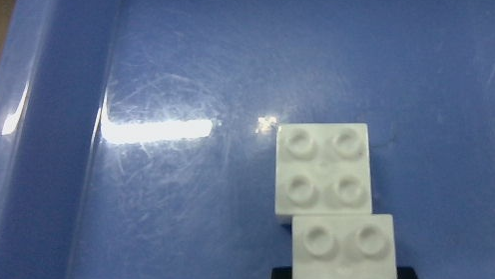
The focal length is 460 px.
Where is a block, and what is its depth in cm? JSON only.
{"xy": [344, 271], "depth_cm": 14.3}
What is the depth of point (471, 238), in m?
0.17
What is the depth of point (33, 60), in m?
0.16
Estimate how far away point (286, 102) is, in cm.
18.6
